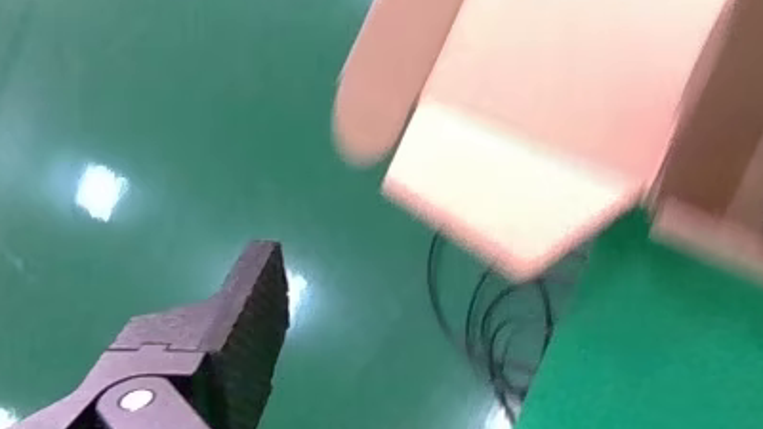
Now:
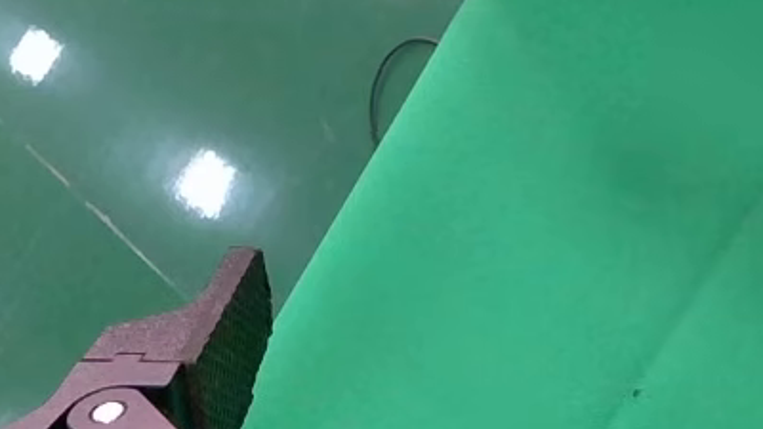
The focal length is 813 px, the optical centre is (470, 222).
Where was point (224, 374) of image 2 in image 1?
on the gripper
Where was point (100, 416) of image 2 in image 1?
on the gripper
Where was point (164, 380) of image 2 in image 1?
on the gripper
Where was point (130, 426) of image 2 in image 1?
on the gripper
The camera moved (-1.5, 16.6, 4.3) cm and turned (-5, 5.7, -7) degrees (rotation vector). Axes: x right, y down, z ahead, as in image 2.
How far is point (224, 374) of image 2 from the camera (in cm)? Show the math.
In image 1: it moves with the camera, so can't triangulate
Depth: about 13.0 cm
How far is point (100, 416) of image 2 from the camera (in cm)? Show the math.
In image 1: it moves with the camera, so can't triangulate
Depth: about 10.2 cm
